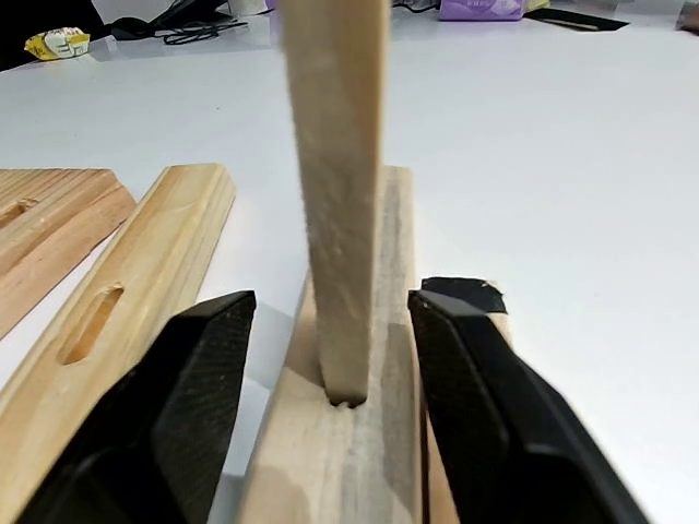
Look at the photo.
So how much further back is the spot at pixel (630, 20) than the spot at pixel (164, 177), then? Looks like 21.9 centimetres.
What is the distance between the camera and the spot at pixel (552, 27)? About 38.9 centimetres from the camera.
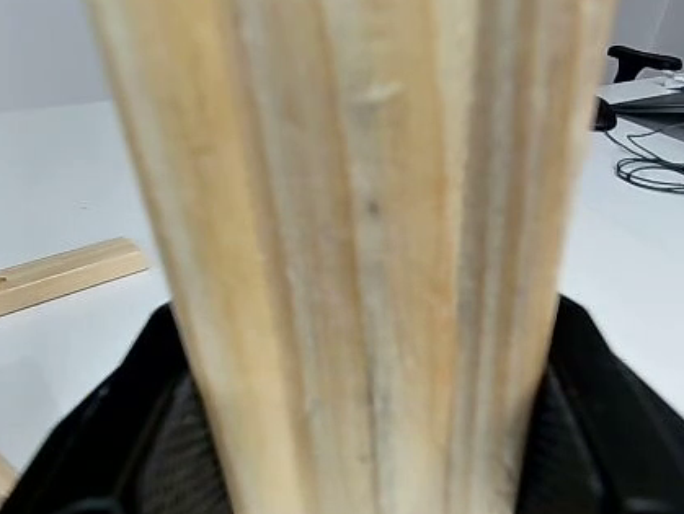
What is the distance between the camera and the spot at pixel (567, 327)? About 6.9 centimetres from the camera.
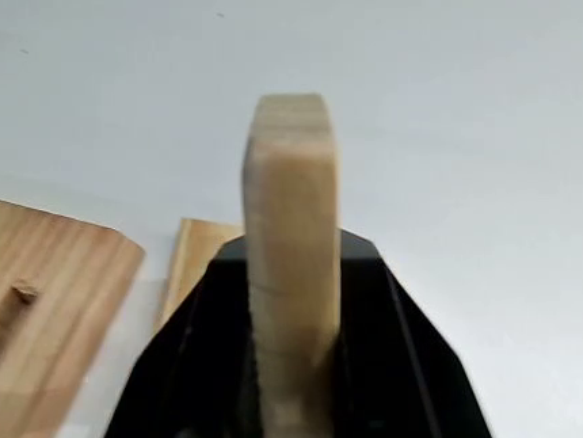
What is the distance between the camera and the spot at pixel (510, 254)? About 17.2 centimetres from the camera.
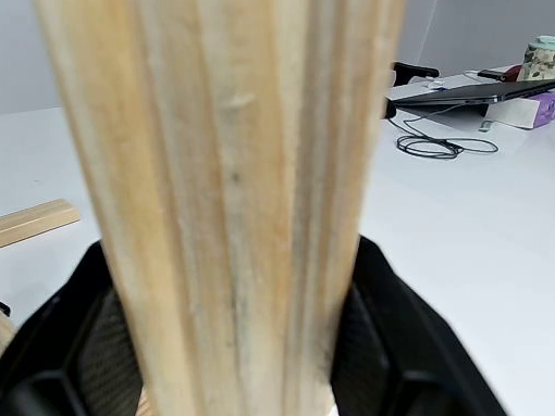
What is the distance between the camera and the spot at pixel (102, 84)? About 4.6 centimetres from the camera.
